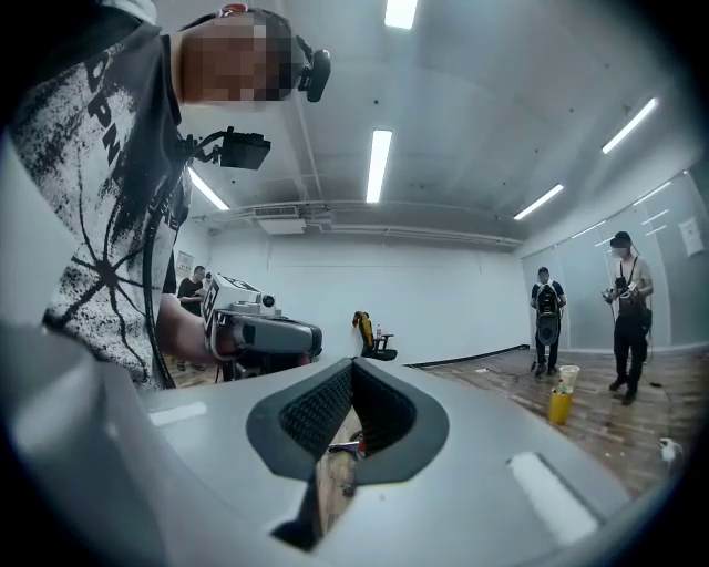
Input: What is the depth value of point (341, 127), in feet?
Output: Point (341, 127) sits about 6.0 ft away.
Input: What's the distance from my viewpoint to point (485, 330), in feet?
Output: Maybe 10.7 ft.
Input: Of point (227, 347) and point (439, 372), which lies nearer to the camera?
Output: Point (227, 347) is closest.
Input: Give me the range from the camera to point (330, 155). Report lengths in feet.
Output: About 7.5 ft.
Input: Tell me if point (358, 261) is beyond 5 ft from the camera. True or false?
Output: true
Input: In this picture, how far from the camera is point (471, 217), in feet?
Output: Roughly 11.4 ft from the viewpoint.
